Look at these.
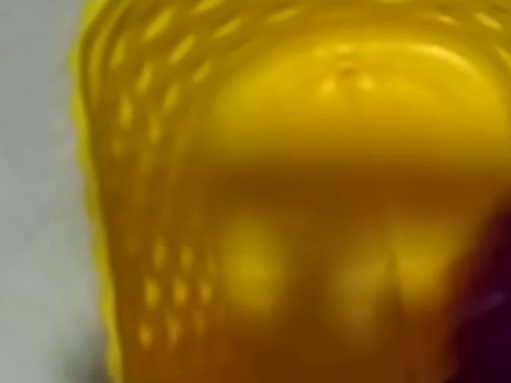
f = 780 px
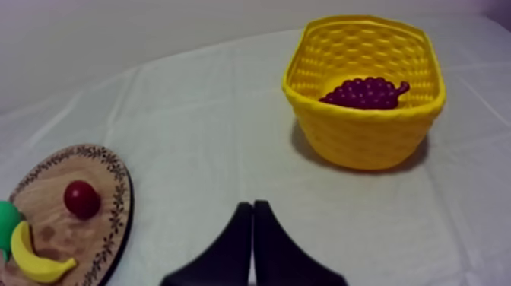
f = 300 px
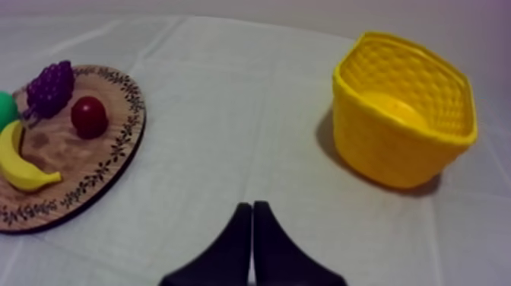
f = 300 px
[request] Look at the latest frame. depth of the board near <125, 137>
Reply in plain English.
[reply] The distance between the lens and the board near <125, 137> is 33.2cm.
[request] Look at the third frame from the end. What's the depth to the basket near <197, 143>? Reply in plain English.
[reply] The range from the camera to the basket near <197, 143> is 30.8cm.
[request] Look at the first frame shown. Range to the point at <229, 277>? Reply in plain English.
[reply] The distance between the camera and the point at <229, 277> comes out to 31.0cm.
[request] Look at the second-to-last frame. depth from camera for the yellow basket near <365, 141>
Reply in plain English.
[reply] In camera coordinates, the yellow basket near <365, 141> has a depth of 29.0cm.
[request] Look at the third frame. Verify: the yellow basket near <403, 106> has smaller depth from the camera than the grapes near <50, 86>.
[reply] no
